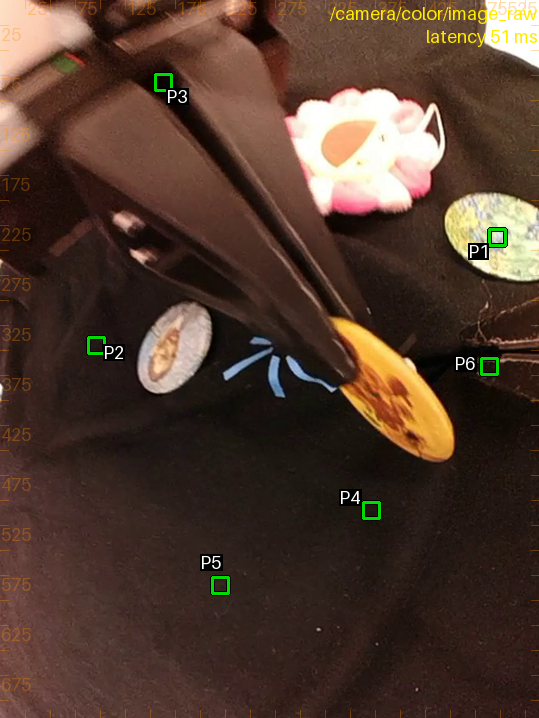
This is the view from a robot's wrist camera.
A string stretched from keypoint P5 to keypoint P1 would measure 175 mm.
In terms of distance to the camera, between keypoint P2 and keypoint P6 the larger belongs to keypoint P2.
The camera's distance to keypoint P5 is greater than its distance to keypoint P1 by 26 mm.
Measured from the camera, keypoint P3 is 72 mm away.
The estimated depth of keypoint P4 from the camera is 141 mm.
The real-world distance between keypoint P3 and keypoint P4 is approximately 143 mm.
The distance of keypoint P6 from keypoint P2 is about 193 mm.
